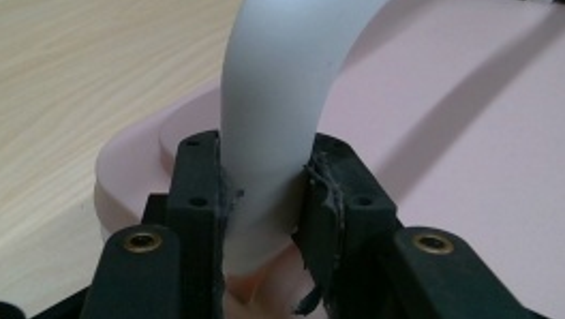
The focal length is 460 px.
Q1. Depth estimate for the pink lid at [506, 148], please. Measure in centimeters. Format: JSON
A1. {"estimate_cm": 15.0}

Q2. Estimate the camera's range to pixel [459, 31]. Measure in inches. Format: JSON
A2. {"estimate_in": 7.8}

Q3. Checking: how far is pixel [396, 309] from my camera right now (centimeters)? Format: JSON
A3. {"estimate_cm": 7.4}

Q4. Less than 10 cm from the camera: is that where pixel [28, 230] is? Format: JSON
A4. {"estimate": false}

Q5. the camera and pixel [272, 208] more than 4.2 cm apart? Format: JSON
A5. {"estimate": true}

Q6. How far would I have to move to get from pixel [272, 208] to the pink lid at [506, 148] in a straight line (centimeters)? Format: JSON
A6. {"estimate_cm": 8.9}

